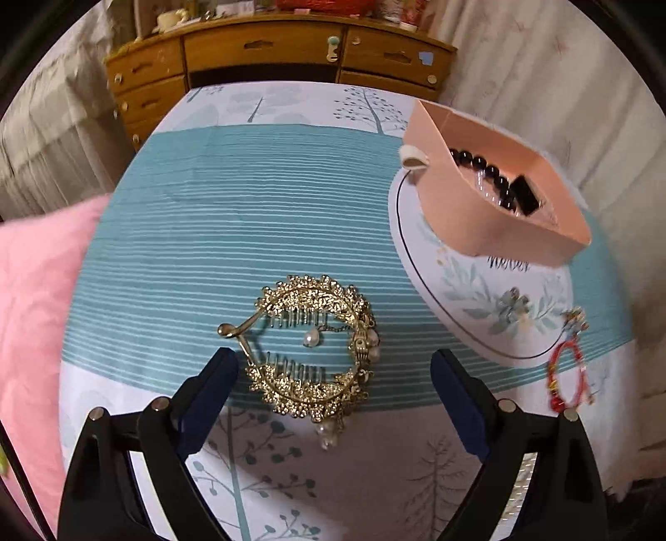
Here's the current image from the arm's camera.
measured depth of the round white lid seen at (479, 300) (meters) = 0.148
depth reading for the pink box seen at (500, 208) (meters) = 0.119
closer: point (487, 305) or point (335, 161) = point (487, 305)
depth at point (200, 206) (meters) = 0.153
